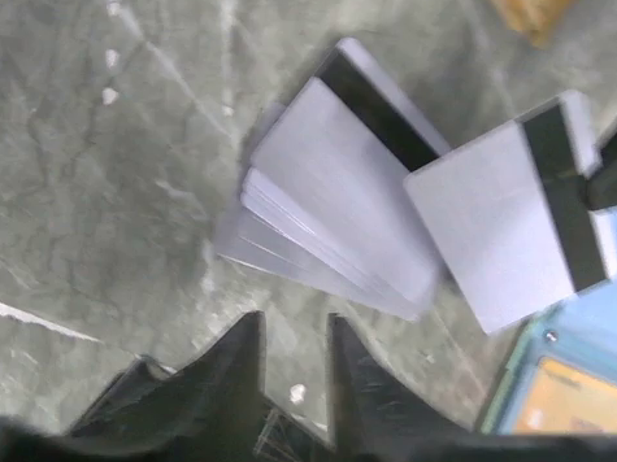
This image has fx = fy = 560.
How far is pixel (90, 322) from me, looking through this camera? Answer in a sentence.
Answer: I'd say 6.8 inches.
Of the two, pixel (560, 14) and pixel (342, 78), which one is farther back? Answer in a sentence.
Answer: I'd go with pixel (560, 14).
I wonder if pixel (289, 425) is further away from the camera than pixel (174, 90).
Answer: Yep.
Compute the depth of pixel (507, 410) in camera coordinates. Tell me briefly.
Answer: Depth: 9.7 inches.
